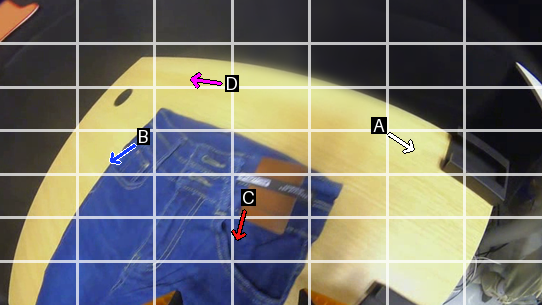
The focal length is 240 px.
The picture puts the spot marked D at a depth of 14 inches.
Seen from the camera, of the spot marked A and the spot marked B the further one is the spot marked B.
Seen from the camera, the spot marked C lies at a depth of 7 inches.
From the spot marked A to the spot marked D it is 13 inches.
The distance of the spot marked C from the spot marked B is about 10 inches.
